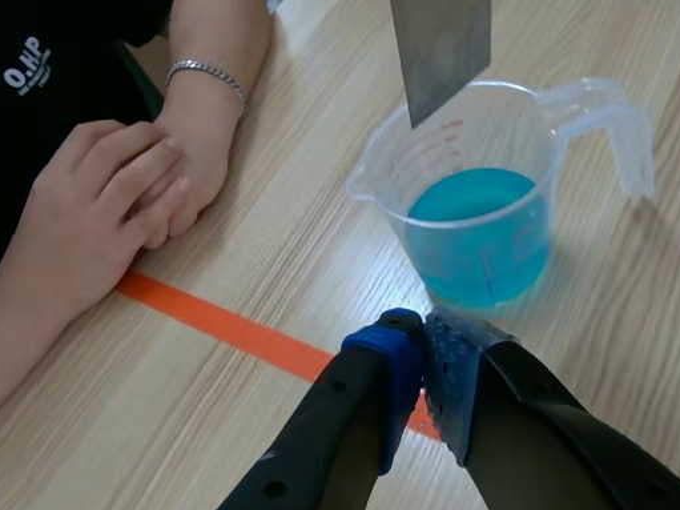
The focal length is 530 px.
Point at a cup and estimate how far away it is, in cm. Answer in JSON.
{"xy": [485, 153], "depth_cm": 28.6}
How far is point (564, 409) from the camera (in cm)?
8.3
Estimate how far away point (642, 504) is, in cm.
6.3
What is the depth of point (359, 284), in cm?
32.2
